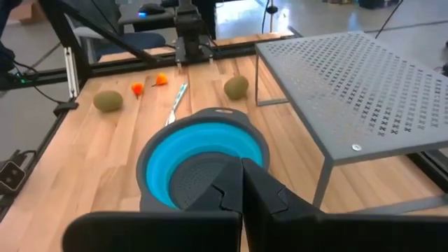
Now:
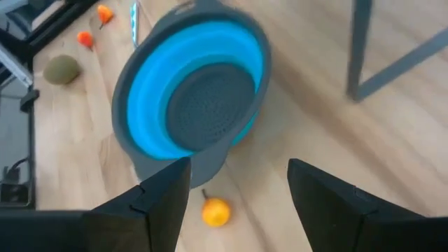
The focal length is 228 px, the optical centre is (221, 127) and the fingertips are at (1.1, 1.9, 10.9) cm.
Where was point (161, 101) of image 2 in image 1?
[175, 162]
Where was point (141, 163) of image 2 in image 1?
[147, 198]
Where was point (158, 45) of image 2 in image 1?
[194, 124]
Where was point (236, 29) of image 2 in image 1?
[251, 140]
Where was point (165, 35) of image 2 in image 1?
[202, 120]
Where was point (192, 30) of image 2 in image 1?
[221, 126]
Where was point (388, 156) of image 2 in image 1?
out of view
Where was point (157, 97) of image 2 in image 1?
[174, 157]
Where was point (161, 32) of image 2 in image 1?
[200, 117]
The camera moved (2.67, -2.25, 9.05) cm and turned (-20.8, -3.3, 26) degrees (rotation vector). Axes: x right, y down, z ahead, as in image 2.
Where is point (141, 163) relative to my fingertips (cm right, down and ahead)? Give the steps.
Same point in image 1: (147, 198)
Lens distortion: small
Corrected for the turn = (147, 198) rotated by (20.8, 3.3, -26) degrees = (183, 136)
Shift in x = 183 − 141 = 42 px
Pixels from centre = 183 − 221 = -38 px
Depth = (focal length × move right − pixels from centre × move ahead) ÷ shift = (228 × 2.67 − (-38) × 9.05) ÷ 42 = (608.76 − (-343.9)) ÷ 42 = 952.66 ÷ 42 = 22.7 cm
Right of the camera = (x − centre x) × depth ÷ focal length = (141 − 221) × 22.7 ÷ 228 = -8.0 cm
Down from the camera = (y − centre y) × depth ÷ focal length = (163 − 127) × 22.7 ÷ 228 = 3.6 cm
From the fingertips = (right, down, depth) − fingertips = (-8.0, 3.6, 22.7) − (1.1, 1.9, 10.9) = (-9.1, 1.7, 11.8) cm
Between the fingers? no
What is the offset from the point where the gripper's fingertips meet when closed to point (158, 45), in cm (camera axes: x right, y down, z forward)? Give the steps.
Same point in image 1: (194, 124)
Lens distortion: small
Corrected for the turn = (194, 124) rotated by (20.8, 3.3, -26) degrees = (188, 51)
Shift in x = 188 − 158 = 30 px
Pixels from centre = 188 − 221 = -33 px
Depth = (focal length × move right − pixels from centre × move ahead) ÷ shift = (228 × 2.67 − (-33) × 9.05) ÷ 30 = (608.76 − (-298.65)) ÷ 30 = 907.41 ÷ 30 = 30.2 cm
Right of the camera = (x − centre x) × depth ÷ focal length = (158 − 221) × 30.2 ÷ 228 = -8.3 cm
Down from the camera = (y − centre y) × depth ÷ focal length = (45 − 127) × 30.2 ÷ 228 = -10.9 cm
From the fingertips = (right, down, depth) − fingertips = (-8.3, -10.9, 30.2) − (1.1, 1.9, 10.9) = (-9.4, -12.8, 19.3) cm
Between the fingers? no
